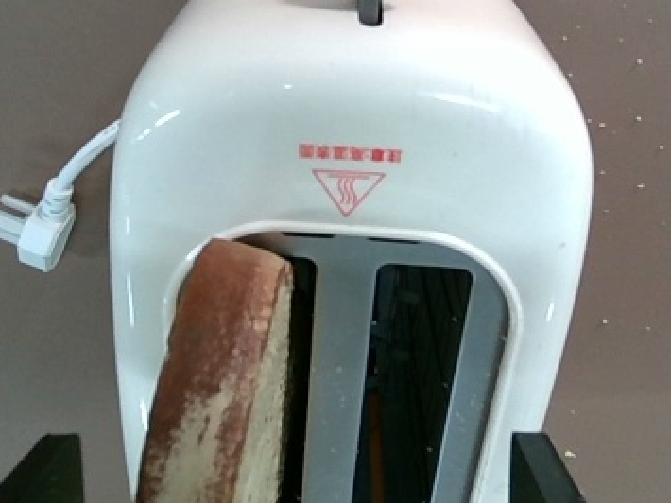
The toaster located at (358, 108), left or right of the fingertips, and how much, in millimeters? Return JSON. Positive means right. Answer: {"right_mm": 13}
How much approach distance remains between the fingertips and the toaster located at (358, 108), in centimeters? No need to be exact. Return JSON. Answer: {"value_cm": 1}
